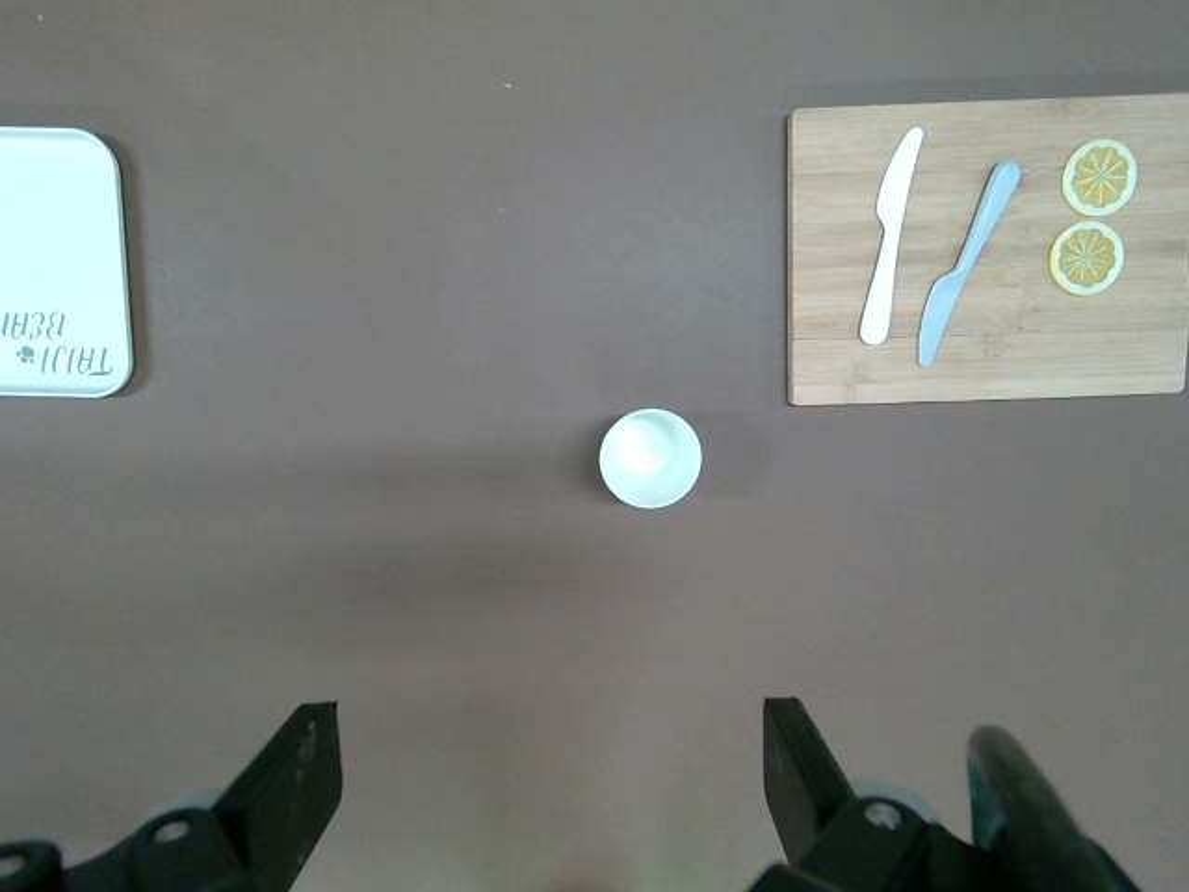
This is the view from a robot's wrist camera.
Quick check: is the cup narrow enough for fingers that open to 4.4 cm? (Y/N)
N.
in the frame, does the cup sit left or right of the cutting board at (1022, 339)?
Left.
